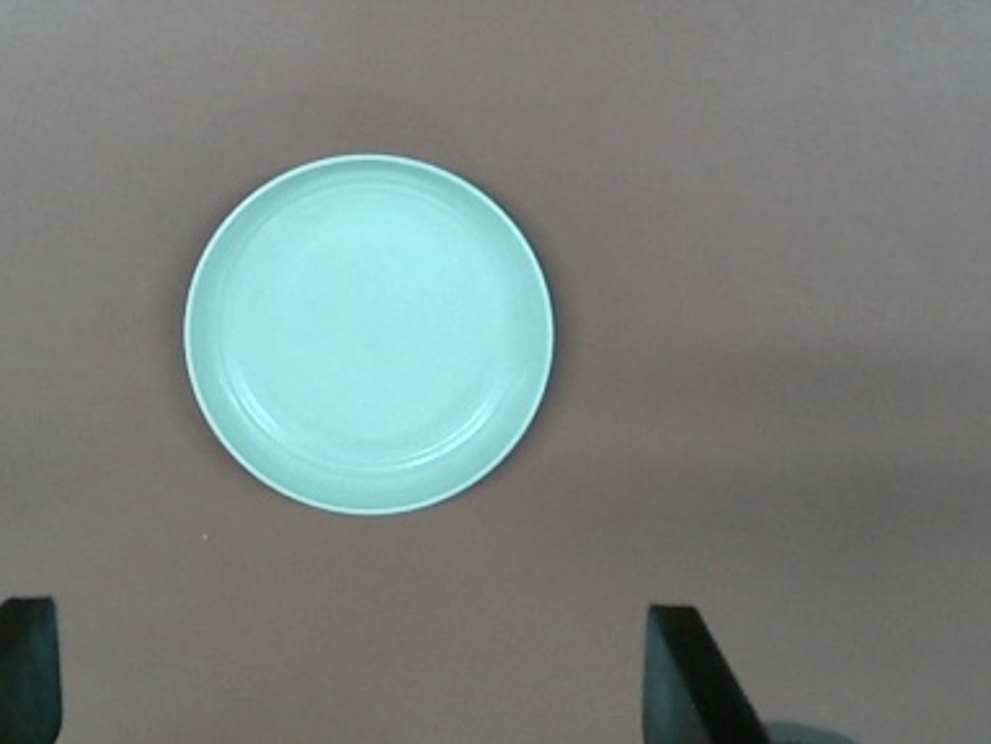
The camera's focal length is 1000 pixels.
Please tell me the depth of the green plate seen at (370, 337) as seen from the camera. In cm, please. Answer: I'd estimate 56.0 centimeters.
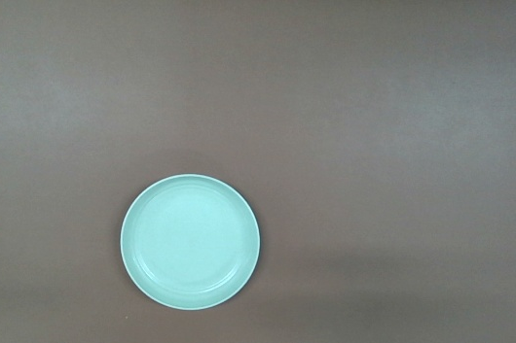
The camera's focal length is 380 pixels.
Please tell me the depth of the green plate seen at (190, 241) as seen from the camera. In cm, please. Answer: I'd estimate 55.8 centimeters.
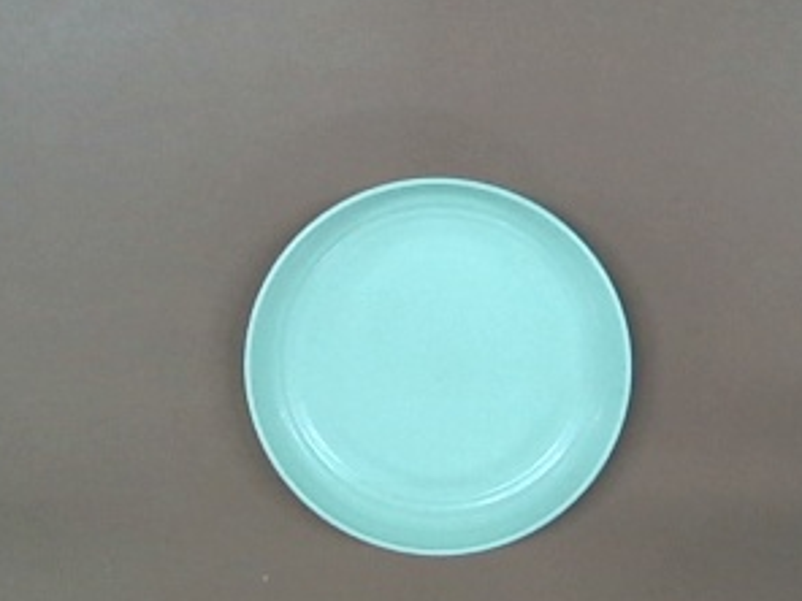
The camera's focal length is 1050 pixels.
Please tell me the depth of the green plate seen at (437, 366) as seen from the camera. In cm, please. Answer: I'd estimate 56.0 centimeters.
